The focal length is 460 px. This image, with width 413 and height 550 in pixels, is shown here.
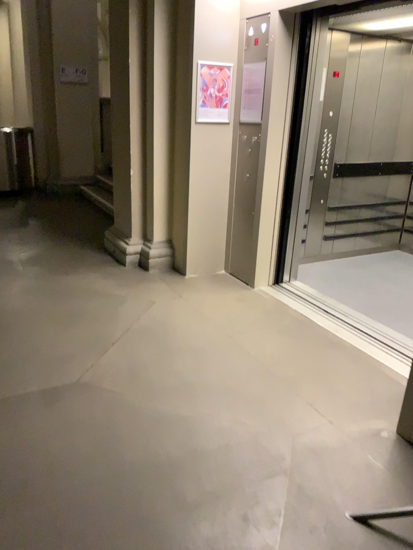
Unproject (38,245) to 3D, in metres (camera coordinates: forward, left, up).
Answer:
(4.73, 1.72, 0.25)

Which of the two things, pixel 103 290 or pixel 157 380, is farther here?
pixel 103 290

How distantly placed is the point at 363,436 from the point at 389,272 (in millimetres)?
2562

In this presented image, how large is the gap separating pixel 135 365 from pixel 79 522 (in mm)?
1099

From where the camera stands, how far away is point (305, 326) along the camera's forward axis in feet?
10.7

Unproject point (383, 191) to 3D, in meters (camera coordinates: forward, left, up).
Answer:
(4.81, -1.86, 0.81)

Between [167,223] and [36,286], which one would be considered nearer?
[36,286]

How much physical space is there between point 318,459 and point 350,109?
131 inches

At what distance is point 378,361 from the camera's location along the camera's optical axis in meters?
2.84

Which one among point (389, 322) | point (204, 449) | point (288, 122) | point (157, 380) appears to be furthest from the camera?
point (288, 122)

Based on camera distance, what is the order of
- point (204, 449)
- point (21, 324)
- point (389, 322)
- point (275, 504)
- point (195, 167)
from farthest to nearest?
point (195, 167), point (389, 322), point (21, 324), point (204, 449), point (275, 504)

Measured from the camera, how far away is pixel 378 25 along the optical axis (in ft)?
11.0

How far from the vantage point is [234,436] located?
214cm

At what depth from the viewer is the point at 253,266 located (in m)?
3.95

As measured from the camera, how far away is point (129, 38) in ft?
12.9

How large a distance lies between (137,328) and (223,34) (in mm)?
2361

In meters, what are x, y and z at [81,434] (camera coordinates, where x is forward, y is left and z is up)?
(2.10, 0.57, -0.75)

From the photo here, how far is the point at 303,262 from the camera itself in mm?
4551

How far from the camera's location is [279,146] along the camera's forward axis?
359 centimetres

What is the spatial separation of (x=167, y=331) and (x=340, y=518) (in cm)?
169

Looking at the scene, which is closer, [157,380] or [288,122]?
[157,380]

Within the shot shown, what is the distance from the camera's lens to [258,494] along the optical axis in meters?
1.82

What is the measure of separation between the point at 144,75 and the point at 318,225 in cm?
213
